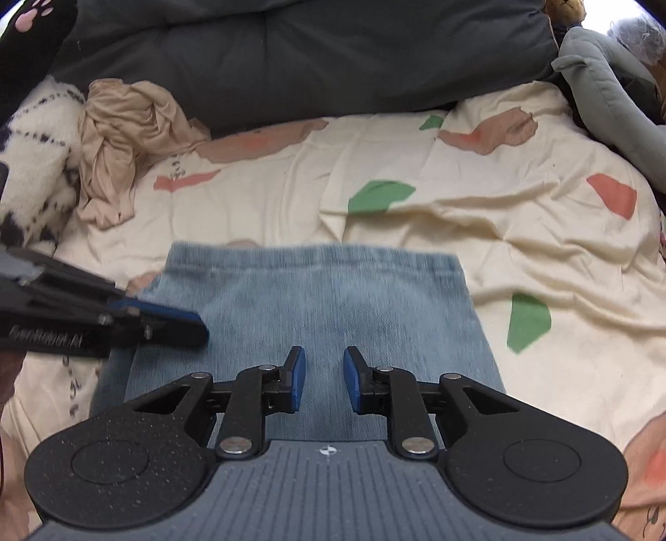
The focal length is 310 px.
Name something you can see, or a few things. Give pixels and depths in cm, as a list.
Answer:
- dark grey cushion (316, 53): 36.9 cm
- pale blue denim garment (328, 316): 17.9 cm
- crumpled beige garment (124, 141): 35.5 cm
- bedsheet (520, 233): 25.2 cm

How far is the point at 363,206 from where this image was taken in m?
0.278

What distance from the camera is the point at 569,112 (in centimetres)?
30.8

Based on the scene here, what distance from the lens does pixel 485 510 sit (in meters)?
0.036

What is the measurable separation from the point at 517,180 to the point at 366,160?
176 millimetres

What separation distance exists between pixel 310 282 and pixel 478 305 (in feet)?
0.448

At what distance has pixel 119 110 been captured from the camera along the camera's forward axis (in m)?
0.343

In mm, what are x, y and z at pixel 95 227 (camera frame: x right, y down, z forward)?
(-306, -70, 316)

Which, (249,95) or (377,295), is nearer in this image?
(377,295)

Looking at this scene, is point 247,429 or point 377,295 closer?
point 247,429

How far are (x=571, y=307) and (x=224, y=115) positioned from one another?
1.779ft

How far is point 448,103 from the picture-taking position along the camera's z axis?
40.7 centimetres

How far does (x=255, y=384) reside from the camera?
0.087 meters

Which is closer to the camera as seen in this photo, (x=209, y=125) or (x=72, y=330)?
(x=72, y=330)

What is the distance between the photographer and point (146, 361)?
0.152 m

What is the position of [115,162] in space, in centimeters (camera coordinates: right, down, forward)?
(-31.0, -17.2, 34.8)

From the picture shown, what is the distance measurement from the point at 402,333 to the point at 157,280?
169 millimetres

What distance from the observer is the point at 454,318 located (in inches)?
7.35
